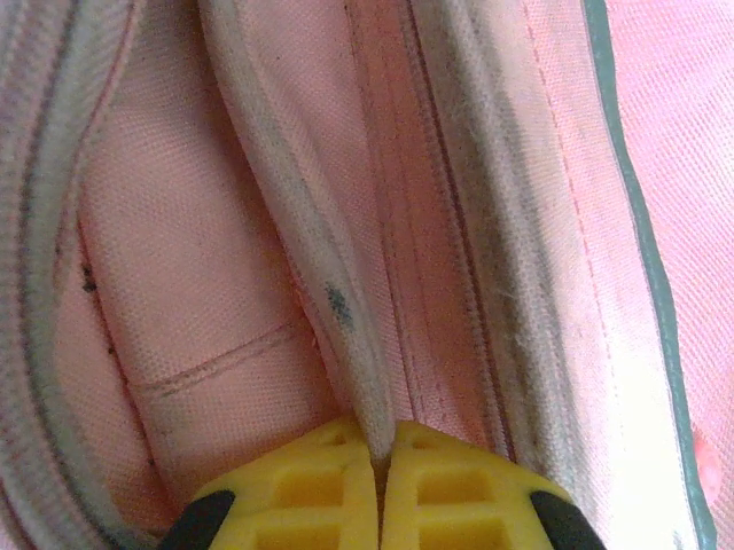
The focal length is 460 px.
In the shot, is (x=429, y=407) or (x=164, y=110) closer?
(x=164, y=110)

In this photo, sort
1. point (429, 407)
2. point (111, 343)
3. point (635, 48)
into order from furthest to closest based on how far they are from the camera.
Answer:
point (635, 48) > point (429, 407) > point (111, 343)

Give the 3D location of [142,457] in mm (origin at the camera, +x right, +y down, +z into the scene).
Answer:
(-33, 27, 67)

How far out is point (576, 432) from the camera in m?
0.08

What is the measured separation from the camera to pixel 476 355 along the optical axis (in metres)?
0.08

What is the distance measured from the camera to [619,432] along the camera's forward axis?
8.8cm

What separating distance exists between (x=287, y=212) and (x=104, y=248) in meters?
0.03

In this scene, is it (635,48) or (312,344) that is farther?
(635,48)

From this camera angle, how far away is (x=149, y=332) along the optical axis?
64 millimetres

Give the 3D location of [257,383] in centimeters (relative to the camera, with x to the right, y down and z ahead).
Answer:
(-1.7, 1.7, 7.3)

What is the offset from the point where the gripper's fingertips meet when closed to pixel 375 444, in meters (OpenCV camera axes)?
(0.000, -0.006, -0.018)

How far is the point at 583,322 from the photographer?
80 millimetres

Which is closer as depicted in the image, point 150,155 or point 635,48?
point 150,155

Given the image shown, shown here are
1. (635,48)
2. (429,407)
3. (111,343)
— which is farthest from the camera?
(635,48)

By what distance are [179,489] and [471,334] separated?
52 mm

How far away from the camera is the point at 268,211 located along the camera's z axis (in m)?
0.07

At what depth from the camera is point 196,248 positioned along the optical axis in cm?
6.9

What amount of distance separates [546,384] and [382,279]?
3.5 cm

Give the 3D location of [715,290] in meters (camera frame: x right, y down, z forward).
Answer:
(0.098, 0.004, 0.125)

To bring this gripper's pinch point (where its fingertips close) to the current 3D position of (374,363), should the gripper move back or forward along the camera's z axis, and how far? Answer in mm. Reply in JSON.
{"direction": "back", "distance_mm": 20}

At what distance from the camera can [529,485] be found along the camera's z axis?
0.215 ft

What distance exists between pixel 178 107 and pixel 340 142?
0.091ft

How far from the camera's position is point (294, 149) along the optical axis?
69 millimetres

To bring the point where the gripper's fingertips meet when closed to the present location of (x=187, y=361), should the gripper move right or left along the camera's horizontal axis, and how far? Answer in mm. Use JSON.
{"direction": "left", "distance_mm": 27}

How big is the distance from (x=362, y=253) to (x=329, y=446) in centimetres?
3.5

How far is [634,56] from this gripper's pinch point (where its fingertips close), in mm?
117
